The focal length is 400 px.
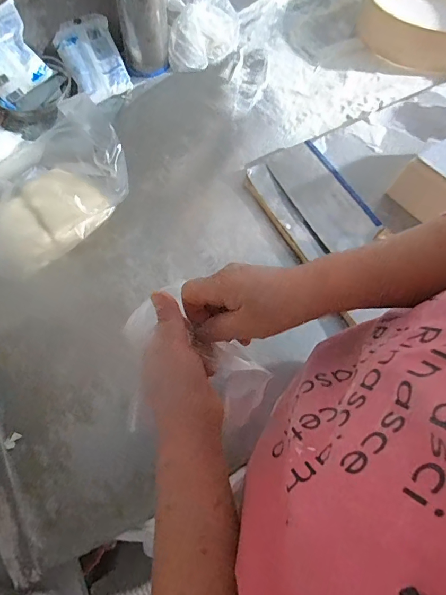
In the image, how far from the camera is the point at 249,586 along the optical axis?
242mm

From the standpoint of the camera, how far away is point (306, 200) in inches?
26.29

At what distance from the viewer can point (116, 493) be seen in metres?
0.490

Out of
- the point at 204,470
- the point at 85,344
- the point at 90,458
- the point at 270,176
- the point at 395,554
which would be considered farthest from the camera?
the point at 270,176

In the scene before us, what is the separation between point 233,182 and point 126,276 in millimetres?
256

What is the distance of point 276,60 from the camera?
32.80 inches

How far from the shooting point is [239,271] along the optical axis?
33.5 cm

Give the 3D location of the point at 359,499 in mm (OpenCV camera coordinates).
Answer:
(65, 97, 208)

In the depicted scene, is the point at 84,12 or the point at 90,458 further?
the point at 84,12

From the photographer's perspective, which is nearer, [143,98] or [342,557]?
[342,557]

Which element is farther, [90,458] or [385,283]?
[90,458]

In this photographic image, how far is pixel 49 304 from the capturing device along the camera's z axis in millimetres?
578

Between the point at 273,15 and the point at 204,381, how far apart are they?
0.925m

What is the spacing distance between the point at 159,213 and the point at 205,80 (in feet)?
1.136

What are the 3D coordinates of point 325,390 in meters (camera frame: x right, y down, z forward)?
(0.077, 0.071, 0.325)

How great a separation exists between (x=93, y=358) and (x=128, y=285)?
121mm

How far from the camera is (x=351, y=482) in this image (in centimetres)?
21.8

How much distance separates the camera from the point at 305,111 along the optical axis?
78.6cm

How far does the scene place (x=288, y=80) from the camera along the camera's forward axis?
31.85 inches

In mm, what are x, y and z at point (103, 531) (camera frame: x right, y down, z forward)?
(-142, 273, 479)

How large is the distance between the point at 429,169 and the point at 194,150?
37.6cm

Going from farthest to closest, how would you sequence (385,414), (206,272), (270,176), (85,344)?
1. (270,176)
2. (206,272)
3. (85,344)
4. (385,414)

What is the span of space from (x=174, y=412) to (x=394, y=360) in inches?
6.18
